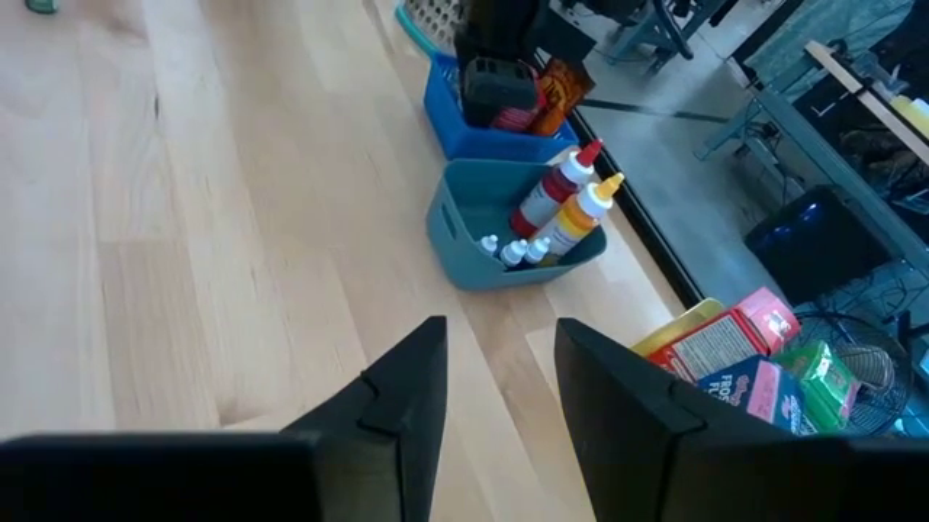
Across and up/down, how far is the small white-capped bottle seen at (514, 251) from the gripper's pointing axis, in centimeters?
right 3.2 centimeters; down 7.8 centimeters
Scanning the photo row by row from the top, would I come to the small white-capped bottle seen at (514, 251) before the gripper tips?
yes
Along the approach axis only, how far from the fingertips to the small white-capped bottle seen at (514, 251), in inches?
10.9 inches
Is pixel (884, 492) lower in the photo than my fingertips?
yes
